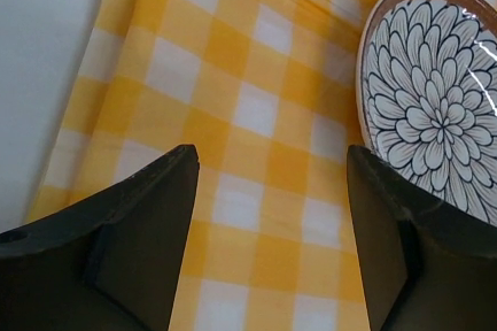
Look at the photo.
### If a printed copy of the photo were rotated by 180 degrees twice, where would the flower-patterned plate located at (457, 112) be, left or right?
right

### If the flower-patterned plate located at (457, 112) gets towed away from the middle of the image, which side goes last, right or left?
left

